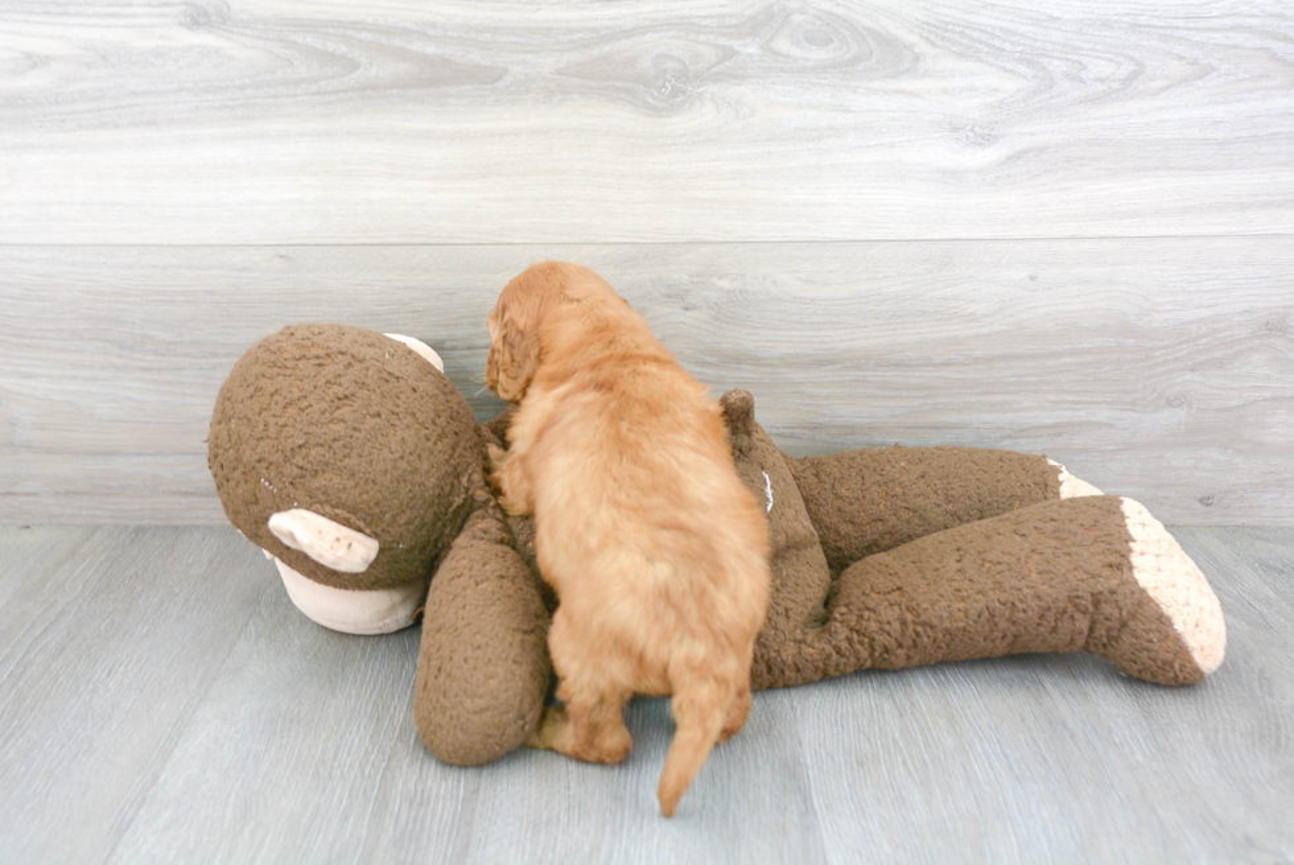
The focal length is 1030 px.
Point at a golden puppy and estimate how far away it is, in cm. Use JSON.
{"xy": [625, 519], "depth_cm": 60.9}
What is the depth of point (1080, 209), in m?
0.81
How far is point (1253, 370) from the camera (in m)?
0.86
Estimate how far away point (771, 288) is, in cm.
82.8
